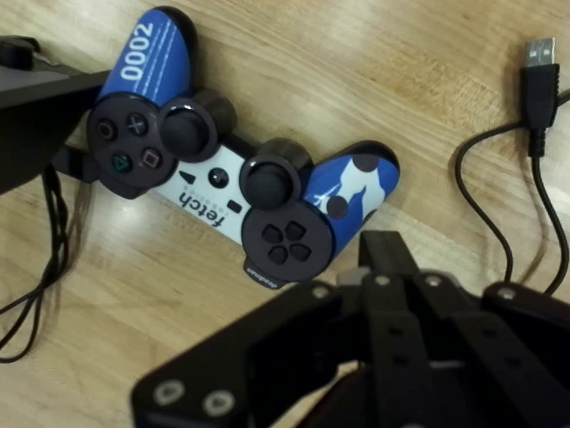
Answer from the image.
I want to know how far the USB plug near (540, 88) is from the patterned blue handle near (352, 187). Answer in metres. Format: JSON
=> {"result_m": 0.101}
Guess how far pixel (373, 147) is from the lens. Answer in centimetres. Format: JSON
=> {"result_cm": 22.0}
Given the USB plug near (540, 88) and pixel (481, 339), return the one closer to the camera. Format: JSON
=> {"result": "pixel (481, 339)"}
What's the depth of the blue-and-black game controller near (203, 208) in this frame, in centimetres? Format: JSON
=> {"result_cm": 22.3}
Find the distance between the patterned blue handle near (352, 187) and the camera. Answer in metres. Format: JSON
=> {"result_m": 0.211}
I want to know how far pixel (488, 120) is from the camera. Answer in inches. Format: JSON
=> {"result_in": 8.8}
